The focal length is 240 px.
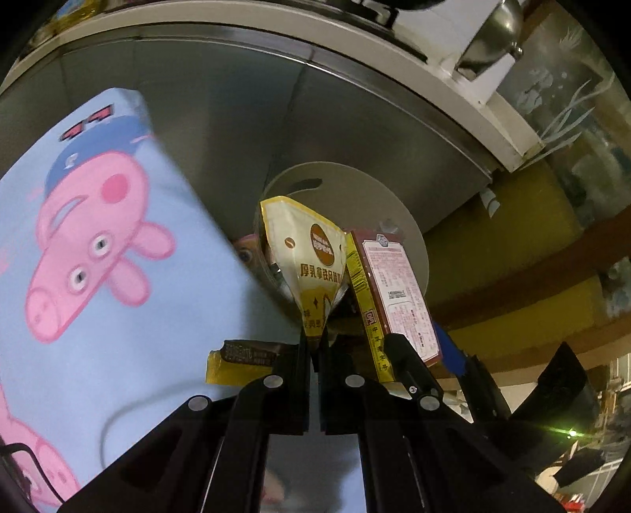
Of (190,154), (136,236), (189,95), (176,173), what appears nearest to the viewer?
(136,236)

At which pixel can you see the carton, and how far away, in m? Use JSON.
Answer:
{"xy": [394, 292], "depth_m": 0.174}

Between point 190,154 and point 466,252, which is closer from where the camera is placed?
point 466,252

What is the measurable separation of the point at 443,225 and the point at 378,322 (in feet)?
1.367

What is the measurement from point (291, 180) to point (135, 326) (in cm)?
22.1

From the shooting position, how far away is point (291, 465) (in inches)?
5.29

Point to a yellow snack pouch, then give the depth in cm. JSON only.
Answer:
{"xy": [305, 264], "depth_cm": 11.0}

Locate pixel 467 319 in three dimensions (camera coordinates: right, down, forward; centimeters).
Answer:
(26.3, 8.2, 34.1)

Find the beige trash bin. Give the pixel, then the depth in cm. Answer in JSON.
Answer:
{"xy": [398, 213], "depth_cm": 30.9}

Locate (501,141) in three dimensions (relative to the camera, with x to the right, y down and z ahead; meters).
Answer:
(0.288, -0.196, 0.242)

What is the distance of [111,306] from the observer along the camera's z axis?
0.126 m

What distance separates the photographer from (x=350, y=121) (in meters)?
0.330

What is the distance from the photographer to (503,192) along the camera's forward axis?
32.0cm

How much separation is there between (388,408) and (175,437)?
0.066 m

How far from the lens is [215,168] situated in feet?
1.633

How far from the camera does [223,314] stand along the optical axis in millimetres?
153

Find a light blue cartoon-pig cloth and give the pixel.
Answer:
(98, 257)

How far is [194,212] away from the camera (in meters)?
0.167

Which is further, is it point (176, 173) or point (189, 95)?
point (189, 95)

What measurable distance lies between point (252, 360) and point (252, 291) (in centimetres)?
5.9

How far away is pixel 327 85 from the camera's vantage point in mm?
285
